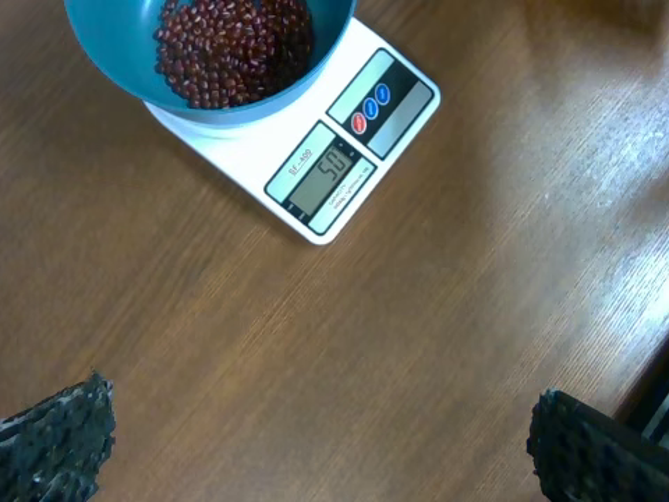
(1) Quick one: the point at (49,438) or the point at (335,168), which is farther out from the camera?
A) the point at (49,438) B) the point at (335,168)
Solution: B
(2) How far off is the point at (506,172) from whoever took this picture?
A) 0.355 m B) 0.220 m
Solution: A
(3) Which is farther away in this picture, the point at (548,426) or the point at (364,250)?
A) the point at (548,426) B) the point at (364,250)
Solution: B
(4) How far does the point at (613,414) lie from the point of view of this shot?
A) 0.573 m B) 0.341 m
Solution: B
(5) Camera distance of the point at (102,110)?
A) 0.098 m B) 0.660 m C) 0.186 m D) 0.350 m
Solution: D
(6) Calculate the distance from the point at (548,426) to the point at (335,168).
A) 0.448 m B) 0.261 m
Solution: B
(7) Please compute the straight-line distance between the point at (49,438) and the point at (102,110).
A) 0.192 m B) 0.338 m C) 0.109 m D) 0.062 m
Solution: B
